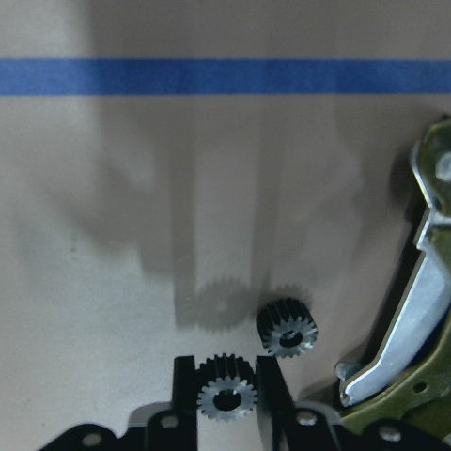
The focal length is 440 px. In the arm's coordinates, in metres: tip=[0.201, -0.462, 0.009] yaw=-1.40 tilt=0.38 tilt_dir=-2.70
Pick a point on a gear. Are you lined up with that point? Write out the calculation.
Gear: pixel (287, 329)
Spot straight below the gripper: (225, 383)
Error right in the picture ≈ 0.025 m
Error up in the picture ≈ 0.016 m
Picture right, in the arm's axes = (cos(yaw), sin(yaw)) = (cos(-1.40), sin(-1.40)) = (0.170, -0.985)
Picture up, in the arm's axes = (-sin(yaw), cos(yaw)) = (0.985, 0.170)
Move = error right · picture right + error up · picture up = 0.025 · (0.170, -0.985) + 0.016 · (0.985, 0.170) = (0.020, -0.022) m
New position = tip + move = (0.201, -0.462) + (0.020, -0.022) = (0.221, -0.484) m
Length of the move = √(0.020² + (-0.022)²) = 0.030 m
Lined up (within 0.02 m)? 0.030 ≥ 0.02, so no
